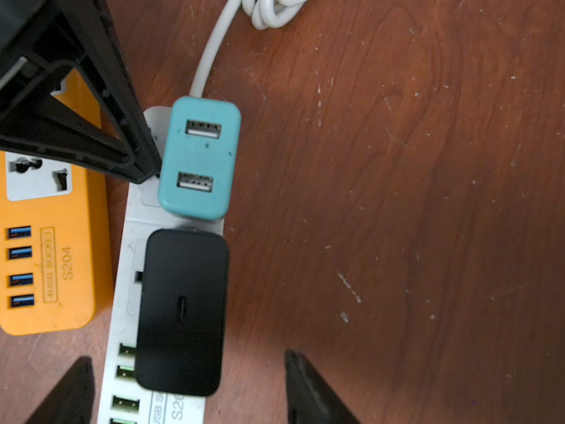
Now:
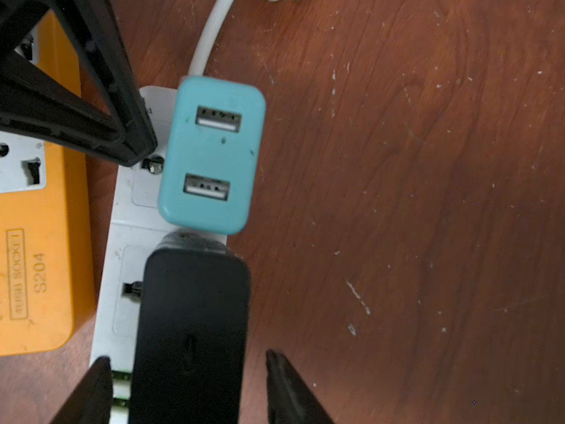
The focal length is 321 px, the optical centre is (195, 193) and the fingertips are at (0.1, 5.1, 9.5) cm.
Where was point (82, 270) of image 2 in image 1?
[102, 262]
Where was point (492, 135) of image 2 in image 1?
[470, 136]
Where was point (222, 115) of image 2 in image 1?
[207, 126]
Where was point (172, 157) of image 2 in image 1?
[167, 160]
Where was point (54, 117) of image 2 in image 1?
[78, 145]
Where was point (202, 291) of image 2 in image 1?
[192, 259]
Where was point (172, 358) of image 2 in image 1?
[167, 314]
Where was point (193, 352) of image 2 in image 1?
[185, 309]
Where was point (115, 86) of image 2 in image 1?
[125, 121]
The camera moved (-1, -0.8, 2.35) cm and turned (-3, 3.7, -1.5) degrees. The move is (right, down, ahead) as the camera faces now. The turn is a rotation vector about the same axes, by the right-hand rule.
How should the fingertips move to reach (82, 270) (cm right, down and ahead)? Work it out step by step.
In image 1: (102, 262)
Lens distortion: small
Corrected for the turn = (102, 262) rotated by (3, -3.7, 1.5) degrees = (79, 243)
Parallax in y = 243 - 270 = -27 px
Pixels from centre = 243 - 193 = 50 px
Depth = (focal length * move down - pixels from centre * move ahead) / parallax = (321 * (-0.8) - 50 * 2.35) / (-27) = (-256.8 - 117.5) / (-27) = -374.3 / (-27) = 13.9 cm
Right of the camera: about -4.9 cm
Down from the camera: about 3.1 cm
From the fingertips = (right, down, depth) - fingertips = (-4.9, 3.1, 13.9) - (0.1, 5.1, 9.5) = (-5.0, -2.0, 4.4) cm
Would the fingertips close on that exact spot? no
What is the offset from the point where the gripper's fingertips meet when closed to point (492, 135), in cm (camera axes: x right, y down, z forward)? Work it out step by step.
In image 1: (470, 136)
Lens distortion: small
Corrected for the turn = (470, 136) rotated by (3, -3.7, 1.5) degrees = (440, 129)
Parallax in x = 440 - 492 = -52 px
Pixels from centre = 440 - 195 = 245 px
Depth = (focal length * move right - pixels from centre * move ahead) / parallax = (321 * (-1) - 245 * 2.35) / (-52) = (-321 - 575.75) / (-52) = -896.75 / (-52) = 17.2 cm
Right of the camera: about 16.0 cm
Down from the camera: about -2.9 cm
From the fingertips = (right, down, depth) - fingertips = (16.0, -2.9, 17.2) - (0.1, 5.1, 9.5) = (15.9, -8.0, 7.7) cm
Would the fingertips close on that exact spot? no
